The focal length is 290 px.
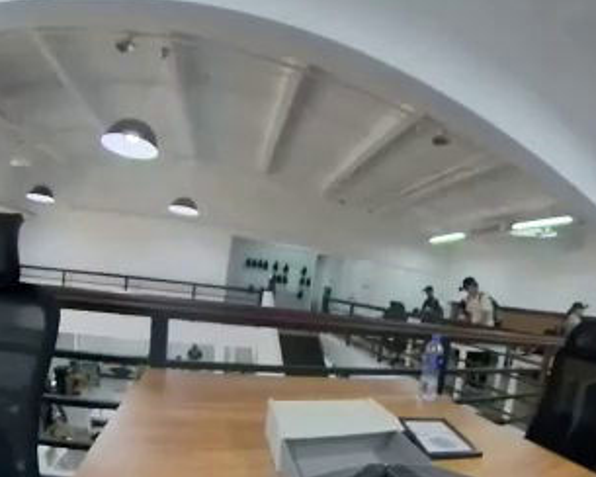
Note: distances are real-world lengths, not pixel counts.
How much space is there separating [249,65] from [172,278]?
399.9 cm

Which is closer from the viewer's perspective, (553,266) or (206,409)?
(206,409)

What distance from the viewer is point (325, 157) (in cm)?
555.2

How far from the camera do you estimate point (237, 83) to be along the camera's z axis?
4.130 m

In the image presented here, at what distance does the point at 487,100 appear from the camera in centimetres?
144.6

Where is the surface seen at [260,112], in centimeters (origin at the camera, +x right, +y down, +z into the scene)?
(-60.6, -193.7, 471.8)

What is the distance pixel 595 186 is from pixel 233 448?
9.405ft

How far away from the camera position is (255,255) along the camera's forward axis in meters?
6.152

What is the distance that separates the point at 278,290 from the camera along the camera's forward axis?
241.42 inches

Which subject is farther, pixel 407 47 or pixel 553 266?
pixel 553 266

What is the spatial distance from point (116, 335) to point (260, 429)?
18.579ft

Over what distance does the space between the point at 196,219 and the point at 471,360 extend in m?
5.468

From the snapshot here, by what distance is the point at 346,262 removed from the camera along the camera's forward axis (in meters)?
6.330

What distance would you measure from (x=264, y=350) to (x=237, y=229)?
252.5cm

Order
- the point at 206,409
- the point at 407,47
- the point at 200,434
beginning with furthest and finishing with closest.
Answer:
the point at 407,47, the point at 206,409, the point at 200,434

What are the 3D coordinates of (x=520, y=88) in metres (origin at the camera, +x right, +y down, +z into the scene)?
(1.332, -1.069, 1.558)

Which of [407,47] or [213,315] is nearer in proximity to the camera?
[213,315]

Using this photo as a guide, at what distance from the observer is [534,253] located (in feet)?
15.200

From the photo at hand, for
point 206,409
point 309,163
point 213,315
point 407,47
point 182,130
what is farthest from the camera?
point 309,163

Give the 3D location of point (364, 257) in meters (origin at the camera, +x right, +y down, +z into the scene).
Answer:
(1.445, 0.380, 6.458)

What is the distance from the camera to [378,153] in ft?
15.721

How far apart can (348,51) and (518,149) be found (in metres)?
1.134

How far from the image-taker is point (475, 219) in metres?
5.216
